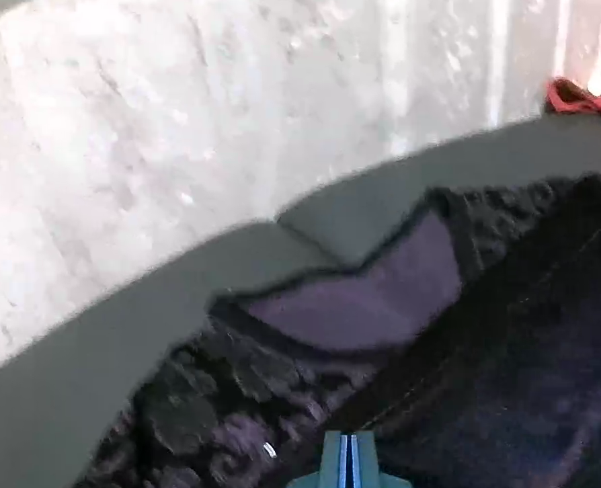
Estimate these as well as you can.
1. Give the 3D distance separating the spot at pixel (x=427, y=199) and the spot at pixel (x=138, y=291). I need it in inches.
10 in.
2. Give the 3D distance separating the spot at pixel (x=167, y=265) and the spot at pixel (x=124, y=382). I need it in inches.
5 in.
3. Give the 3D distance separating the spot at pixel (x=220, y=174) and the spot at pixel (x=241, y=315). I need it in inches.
6 in.
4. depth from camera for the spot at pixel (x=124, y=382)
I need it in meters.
0.25 m.
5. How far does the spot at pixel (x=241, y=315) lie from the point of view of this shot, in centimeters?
25 cm.
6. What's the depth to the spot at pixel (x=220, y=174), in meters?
0.37 m.
